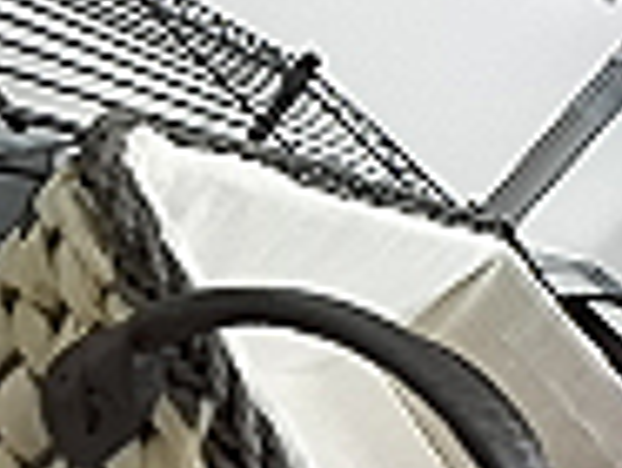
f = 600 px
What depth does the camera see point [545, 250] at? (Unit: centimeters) 267.7 cm
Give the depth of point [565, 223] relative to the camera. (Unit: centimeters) 253.2 cm
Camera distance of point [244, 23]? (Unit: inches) 30.6 in
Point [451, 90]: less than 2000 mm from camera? Yes
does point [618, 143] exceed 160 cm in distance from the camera Yes
